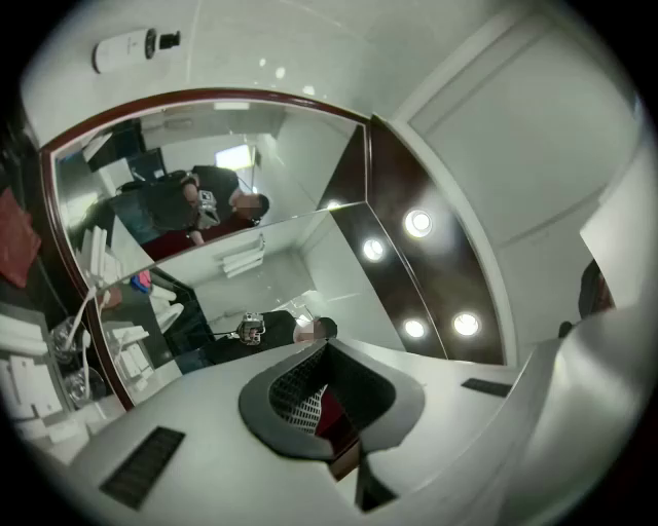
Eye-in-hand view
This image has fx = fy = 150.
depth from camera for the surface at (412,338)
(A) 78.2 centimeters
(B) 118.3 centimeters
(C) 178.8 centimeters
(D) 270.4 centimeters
A
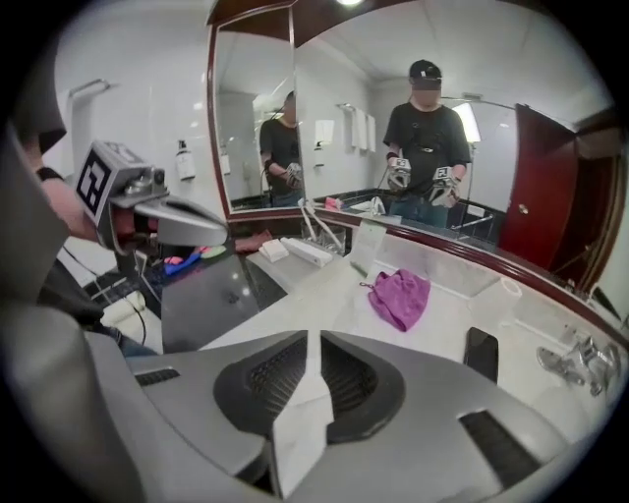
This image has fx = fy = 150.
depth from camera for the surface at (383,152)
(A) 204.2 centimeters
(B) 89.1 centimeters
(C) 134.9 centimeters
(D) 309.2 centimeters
C
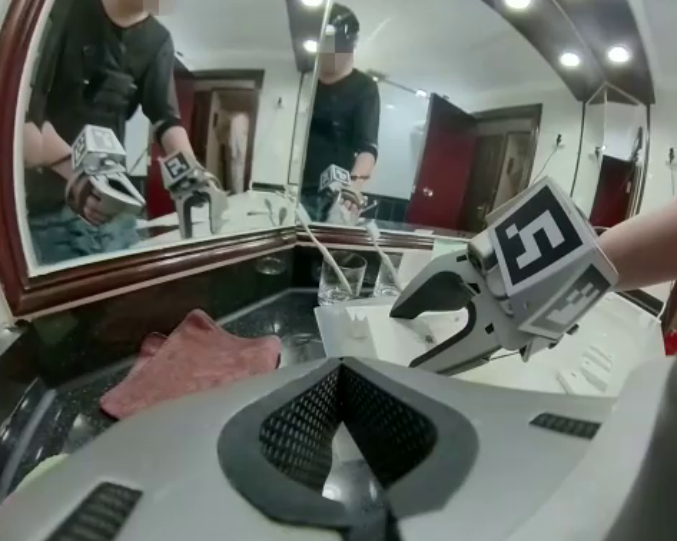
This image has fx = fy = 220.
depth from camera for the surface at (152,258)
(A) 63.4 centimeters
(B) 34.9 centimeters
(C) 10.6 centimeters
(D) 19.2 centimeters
D
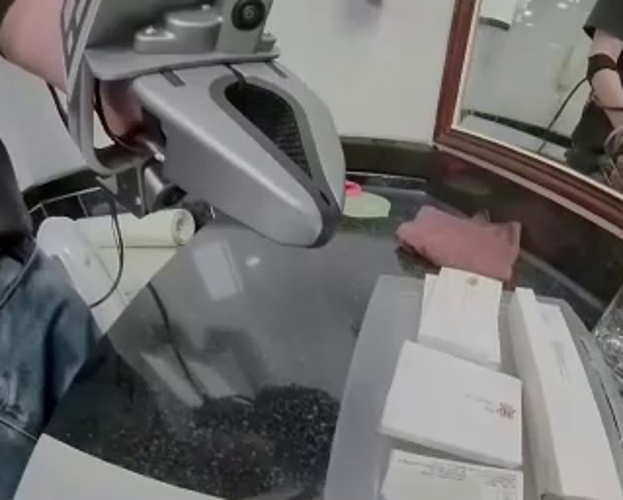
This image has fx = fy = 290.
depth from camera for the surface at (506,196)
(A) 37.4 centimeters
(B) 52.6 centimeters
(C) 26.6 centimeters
A
